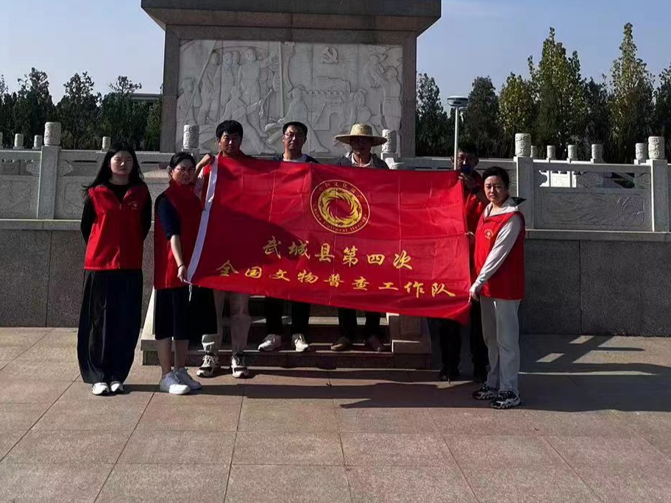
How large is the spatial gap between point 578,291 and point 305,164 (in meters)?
3.88

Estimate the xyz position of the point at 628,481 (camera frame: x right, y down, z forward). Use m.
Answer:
(1.45, 1.13, 3.02)

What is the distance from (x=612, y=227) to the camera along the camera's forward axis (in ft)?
23.0

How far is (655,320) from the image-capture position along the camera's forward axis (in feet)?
22.7

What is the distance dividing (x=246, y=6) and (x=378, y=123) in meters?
2.43

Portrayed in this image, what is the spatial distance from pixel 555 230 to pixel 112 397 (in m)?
5.02

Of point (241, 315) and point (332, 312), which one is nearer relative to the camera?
point (241, 315)

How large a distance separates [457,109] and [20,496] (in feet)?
38.5

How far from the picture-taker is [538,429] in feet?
12.3

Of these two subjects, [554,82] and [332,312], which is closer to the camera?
[332,312]

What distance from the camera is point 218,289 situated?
14.4 ft

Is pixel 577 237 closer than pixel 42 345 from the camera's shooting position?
No

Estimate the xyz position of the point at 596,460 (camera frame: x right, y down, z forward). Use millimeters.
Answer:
(1391, 1116, 3264)

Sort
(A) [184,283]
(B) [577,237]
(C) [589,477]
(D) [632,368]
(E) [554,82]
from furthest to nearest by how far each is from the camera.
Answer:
(E) [554,82] → (B) [577,237] → (D) [632,368] → (A) [184,283] → (C) [589,477]

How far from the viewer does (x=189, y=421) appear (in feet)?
12.3

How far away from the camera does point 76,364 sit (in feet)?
17.0

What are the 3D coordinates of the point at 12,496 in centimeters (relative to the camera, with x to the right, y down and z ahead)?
(-144, 109, 275)

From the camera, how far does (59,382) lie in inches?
181

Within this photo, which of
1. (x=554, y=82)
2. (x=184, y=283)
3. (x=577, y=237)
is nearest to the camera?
(x=184, y=283)

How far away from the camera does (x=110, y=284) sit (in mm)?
4311

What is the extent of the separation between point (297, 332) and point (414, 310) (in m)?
1.27

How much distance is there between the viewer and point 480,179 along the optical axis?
188 inches

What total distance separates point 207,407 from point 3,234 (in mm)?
4068
